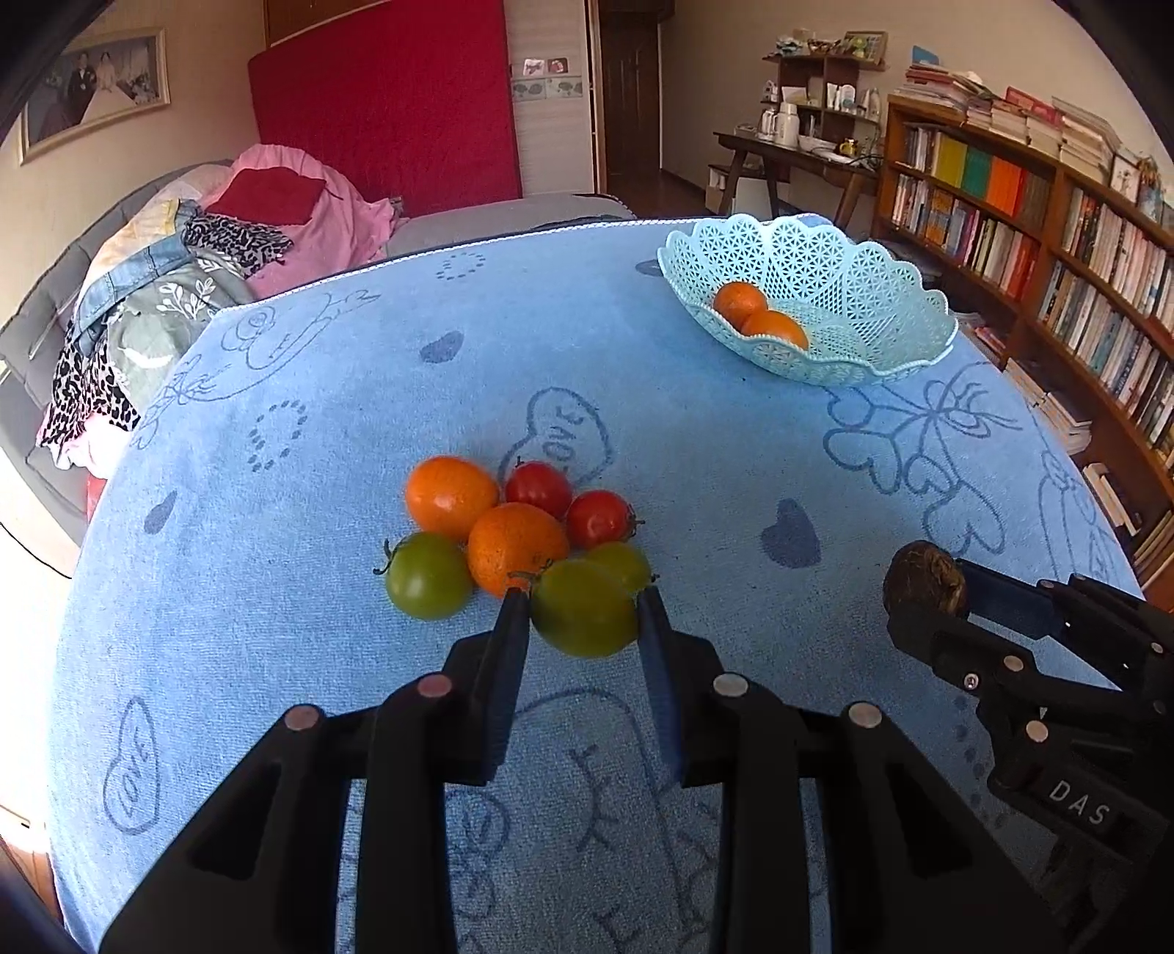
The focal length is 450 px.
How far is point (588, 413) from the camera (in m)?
0.252
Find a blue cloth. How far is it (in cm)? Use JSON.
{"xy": [226, 597], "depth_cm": 17.3}
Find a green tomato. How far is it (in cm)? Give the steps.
Pixel: (580, 607)
Endpoints: (584, 559), (584, 657)
Span in pixels = 657 − 559 = 98 px
True span ≈ 2.7 cm
Distance = focal length × true span / span in pixels = 450 × 2.7 / 98 = 12.4 cm
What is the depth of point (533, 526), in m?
0.167
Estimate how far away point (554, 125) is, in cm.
244.7
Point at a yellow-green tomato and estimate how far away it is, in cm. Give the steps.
Pixel: (637, 571)
Endpoints: (600, 545), (650, 584)
Span in pixels = √((650 − 600)² + (584 − 545)²) = 63 px
True span ≈ 2.4 cm
Distance = focal length × true span / span in pixels = 450 × 2.4 / 63 = 17.1 cm
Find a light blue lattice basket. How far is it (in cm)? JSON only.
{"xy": [862, 306], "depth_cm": 29.8}
